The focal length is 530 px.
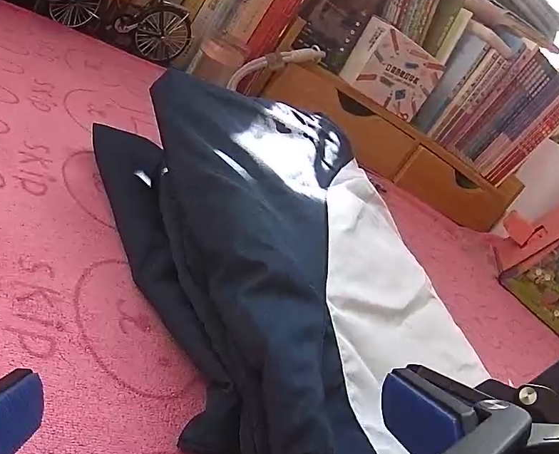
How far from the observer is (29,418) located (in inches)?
4.66

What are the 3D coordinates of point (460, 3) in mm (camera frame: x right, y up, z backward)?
(266, 320, -690)

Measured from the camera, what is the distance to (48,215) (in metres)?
0.24

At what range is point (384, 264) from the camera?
308mm

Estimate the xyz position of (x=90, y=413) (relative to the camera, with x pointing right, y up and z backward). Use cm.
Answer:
(-6.5, -6.5, -17.0)

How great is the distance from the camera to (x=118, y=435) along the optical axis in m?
0.17

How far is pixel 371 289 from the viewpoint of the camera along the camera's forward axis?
280 mm

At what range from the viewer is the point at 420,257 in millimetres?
566

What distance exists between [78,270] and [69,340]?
4.3 cm

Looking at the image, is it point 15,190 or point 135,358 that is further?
point 15,190

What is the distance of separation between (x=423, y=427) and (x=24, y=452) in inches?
4.63

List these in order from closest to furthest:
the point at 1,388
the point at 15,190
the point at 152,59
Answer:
the point at 1,388 < the point at 15,190 < the point at 152,59

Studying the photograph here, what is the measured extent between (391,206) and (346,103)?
138 millimetres

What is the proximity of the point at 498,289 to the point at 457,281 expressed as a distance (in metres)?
0.14

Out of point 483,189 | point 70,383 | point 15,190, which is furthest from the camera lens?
point 483,189

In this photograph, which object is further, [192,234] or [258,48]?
[258,48]

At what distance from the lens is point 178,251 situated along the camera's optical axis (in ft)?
0.80

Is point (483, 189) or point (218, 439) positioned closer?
point (218, 439)

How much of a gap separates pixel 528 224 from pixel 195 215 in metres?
0.65

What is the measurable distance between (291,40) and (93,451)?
0.53 meters

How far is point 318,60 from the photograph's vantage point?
24.50 inches

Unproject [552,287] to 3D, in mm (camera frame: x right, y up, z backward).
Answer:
(410, -85, -718)

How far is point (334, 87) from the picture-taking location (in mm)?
633
